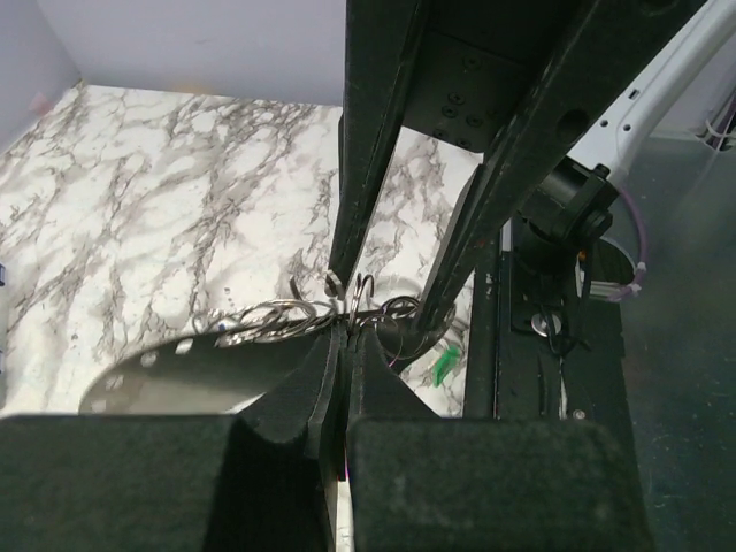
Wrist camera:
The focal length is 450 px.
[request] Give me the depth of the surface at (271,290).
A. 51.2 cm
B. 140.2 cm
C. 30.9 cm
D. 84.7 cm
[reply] A.
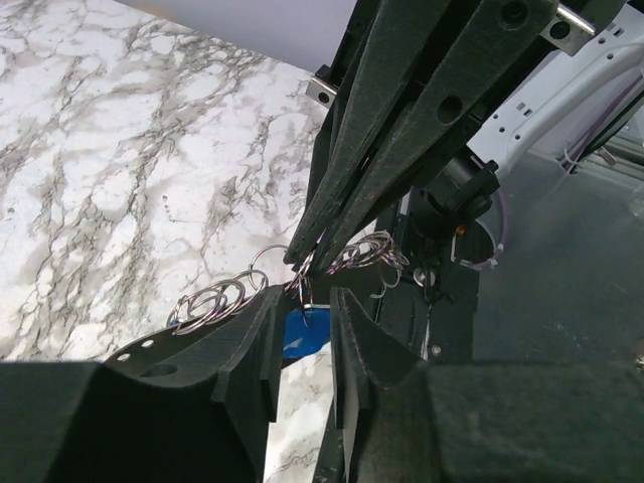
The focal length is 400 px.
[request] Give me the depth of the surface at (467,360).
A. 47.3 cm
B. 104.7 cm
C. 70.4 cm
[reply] A.
